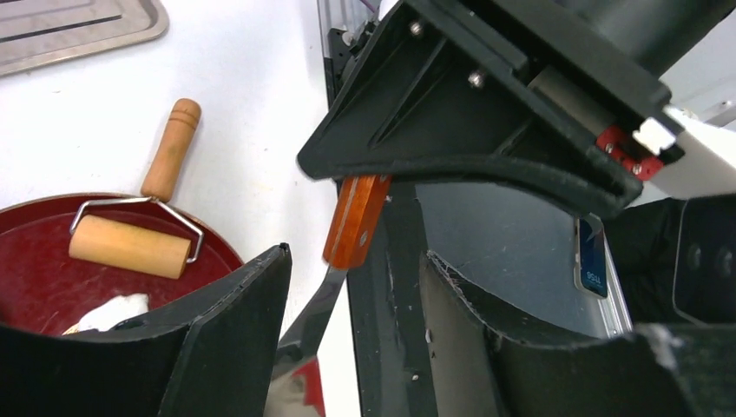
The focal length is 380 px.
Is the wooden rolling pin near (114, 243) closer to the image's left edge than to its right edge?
yes
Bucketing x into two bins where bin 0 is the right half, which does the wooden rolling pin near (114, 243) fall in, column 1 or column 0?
column 1
